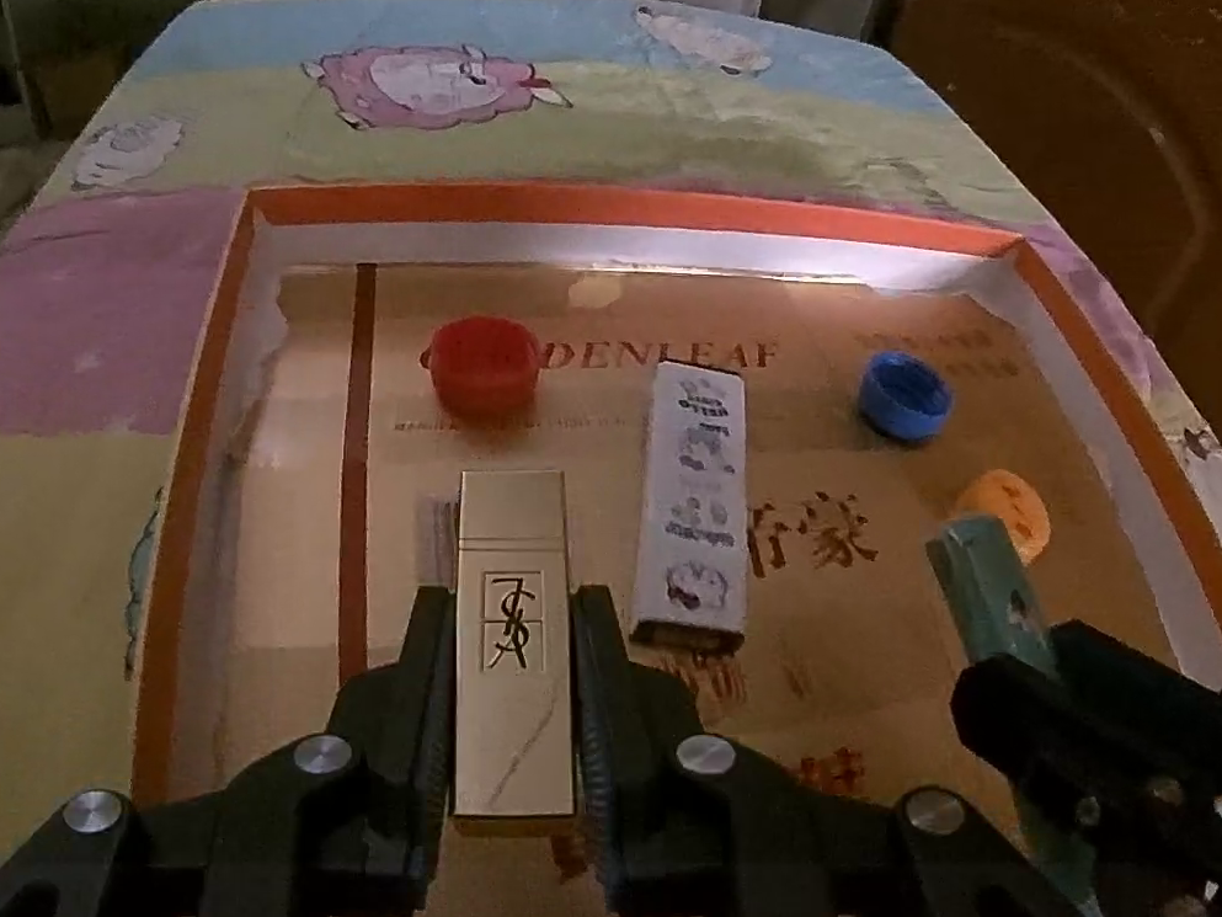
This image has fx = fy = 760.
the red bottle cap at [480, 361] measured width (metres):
0.029
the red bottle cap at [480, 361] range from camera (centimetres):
20.5
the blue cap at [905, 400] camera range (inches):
8.3
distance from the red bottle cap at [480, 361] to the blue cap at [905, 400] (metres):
0.129
